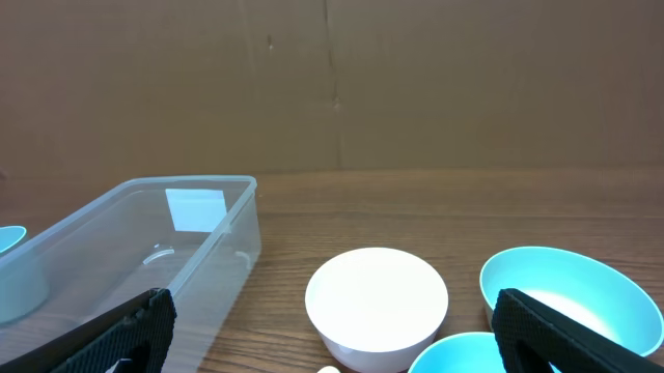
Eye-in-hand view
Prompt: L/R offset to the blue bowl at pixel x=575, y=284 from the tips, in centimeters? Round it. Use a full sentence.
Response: The left-right offset of the blue bowl at pixel x=575, y=284 with respect to the end effector is 22 cm right.

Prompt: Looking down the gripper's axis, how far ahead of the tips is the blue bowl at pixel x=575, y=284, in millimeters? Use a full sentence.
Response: The gripper's remaining advance to be level with the blue bowl at pixel x=575, y=284 is 169 mm.

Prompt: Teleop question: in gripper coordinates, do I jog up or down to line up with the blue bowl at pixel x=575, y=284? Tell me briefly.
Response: Go down.

